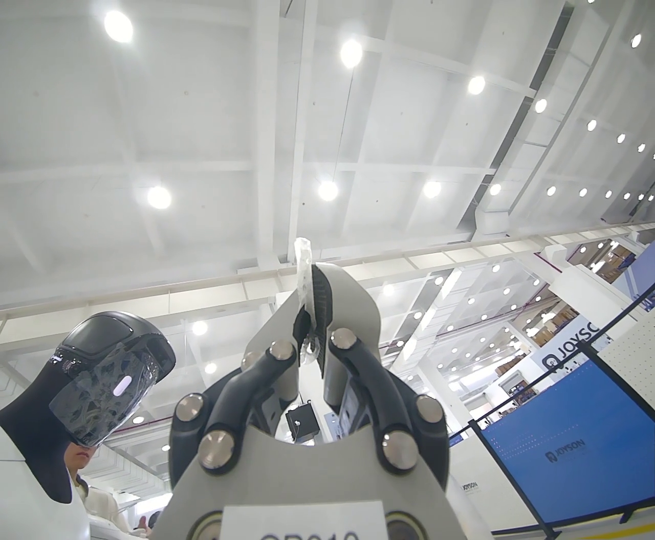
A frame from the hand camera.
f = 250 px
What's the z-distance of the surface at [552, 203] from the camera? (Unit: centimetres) About 606.9cm.
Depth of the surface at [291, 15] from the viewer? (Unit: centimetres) 299.7cm, roughly.
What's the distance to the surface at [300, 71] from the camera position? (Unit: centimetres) Around 328.7cm.
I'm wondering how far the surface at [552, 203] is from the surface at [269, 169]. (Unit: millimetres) My estimate is 7327mm.
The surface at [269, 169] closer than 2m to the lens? nope
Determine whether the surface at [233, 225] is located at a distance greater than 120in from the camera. yep
